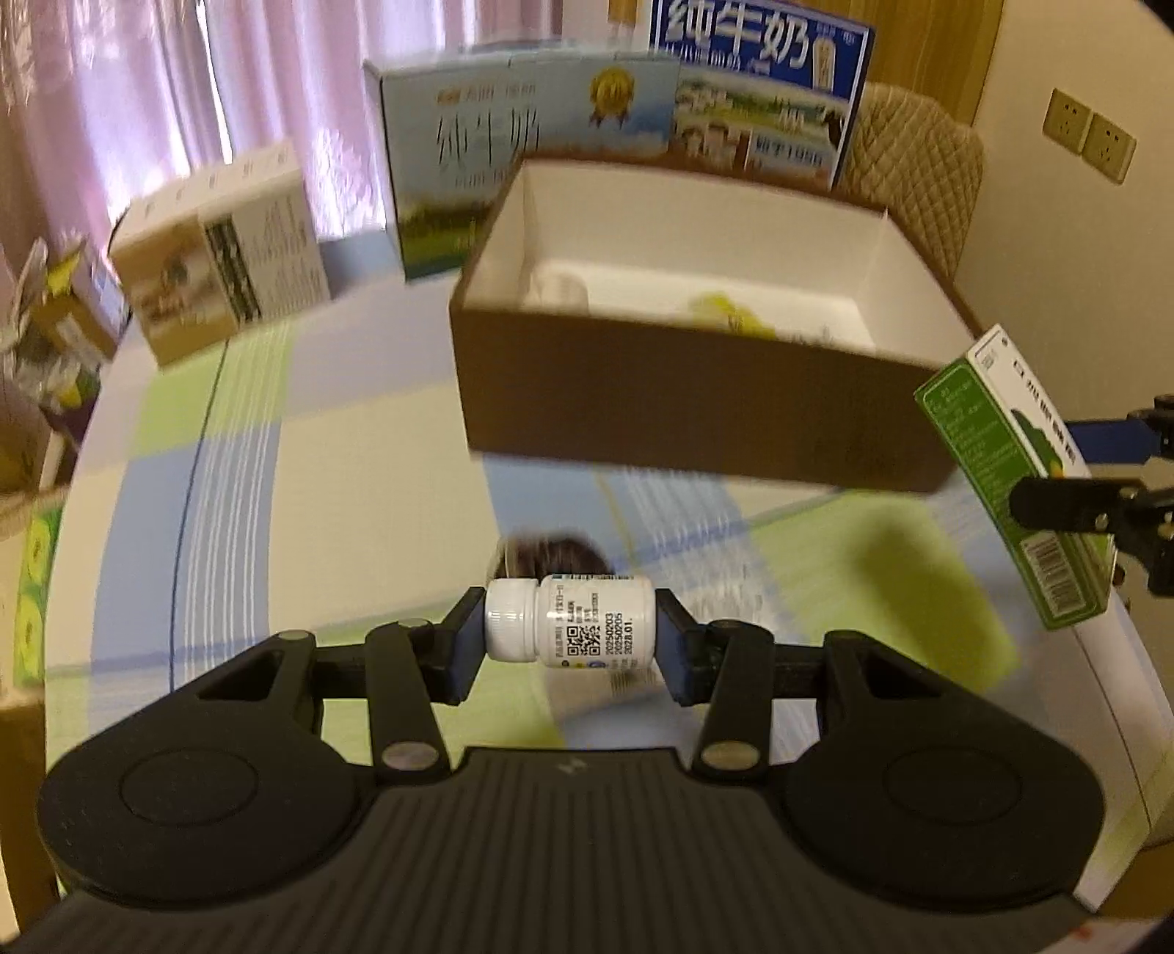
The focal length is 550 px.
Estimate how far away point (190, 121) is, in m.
0.85
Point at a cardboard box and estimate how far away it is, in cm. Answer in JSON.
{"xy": [613, 379], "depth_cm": 28.7}
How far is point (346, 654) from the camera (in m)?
0.10
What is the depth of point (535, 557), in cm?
26.7
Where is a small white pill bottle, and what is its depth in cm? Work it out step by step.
Pixel: (560, 621)
Endpoints: (569, 668), (570, 575)
Apparent span = sqrt((570 - 569)^2 + (668 - 575)^2) = 93 px
Physical span ≈ 2.5 cm
Depth = focal length * physical span / apparent span = 550 * 2.5 / 93 = 14.8 cm
